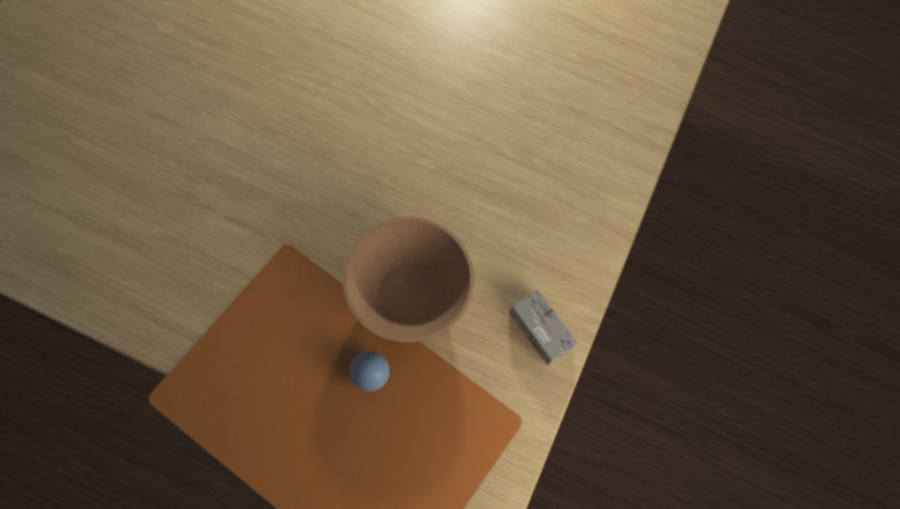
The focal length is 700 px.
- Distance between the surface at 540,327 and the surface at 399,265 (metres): 0.165 m
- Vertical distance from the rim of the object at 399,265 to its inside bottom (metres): 0.055 m
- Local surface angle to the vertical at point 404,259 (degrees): 35 degrees
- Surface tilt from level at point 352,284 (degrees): 67 degrees
